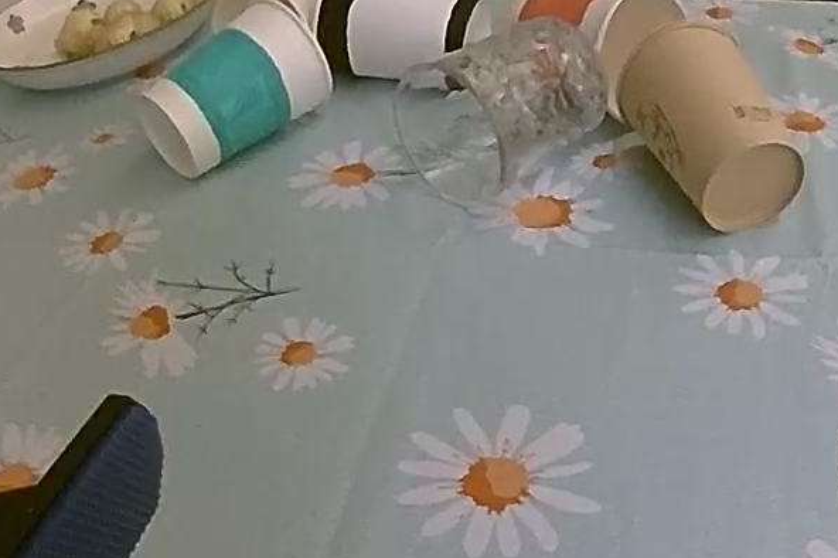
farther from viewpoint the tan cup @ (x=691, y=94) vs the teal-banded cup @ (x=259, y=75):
the teal-banded cup
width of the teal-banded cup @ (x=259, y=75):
63 mm
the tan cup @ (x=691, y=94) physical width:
57 mm
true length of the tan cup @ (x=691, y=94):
105 mm
